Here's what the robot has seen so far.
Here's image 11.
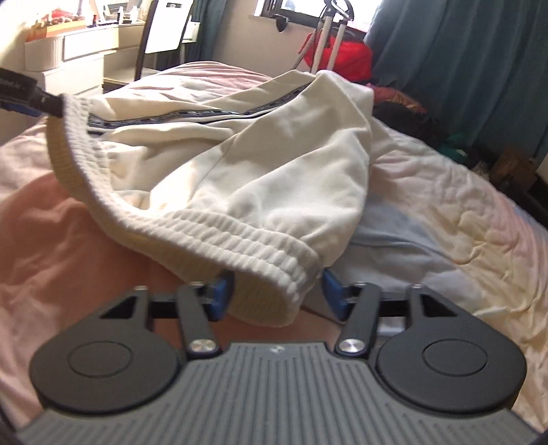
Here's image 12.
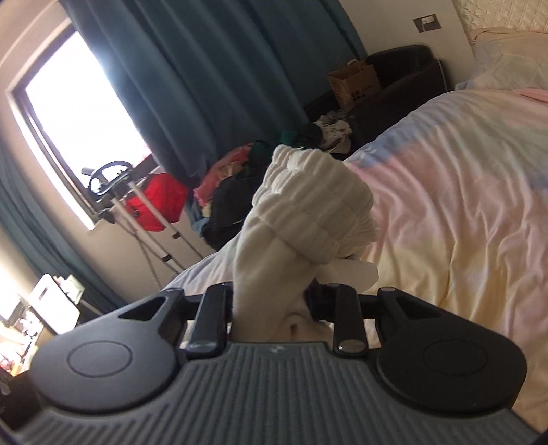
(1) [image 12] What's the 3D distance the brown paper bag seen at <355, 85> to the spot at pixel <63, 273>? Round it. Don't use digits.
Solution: two hundred forty centimetres
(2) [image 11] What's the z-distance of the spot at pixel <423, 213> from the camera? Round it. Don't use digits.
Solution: thirty-eight centimetres
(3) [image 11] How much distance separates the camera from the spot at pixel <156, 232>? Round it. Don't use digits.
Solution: thirteen centimetres
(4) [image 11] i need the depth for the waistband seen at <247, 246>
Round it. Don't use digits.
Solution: thirteen centimetres
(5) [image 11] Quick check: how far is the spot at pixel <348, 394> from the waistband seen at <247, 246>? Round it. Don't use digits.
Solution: ten centimetres
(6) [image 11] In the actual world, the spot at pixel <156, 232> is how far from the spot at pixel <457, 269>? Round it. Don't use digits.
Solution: thirty-eight centimetres
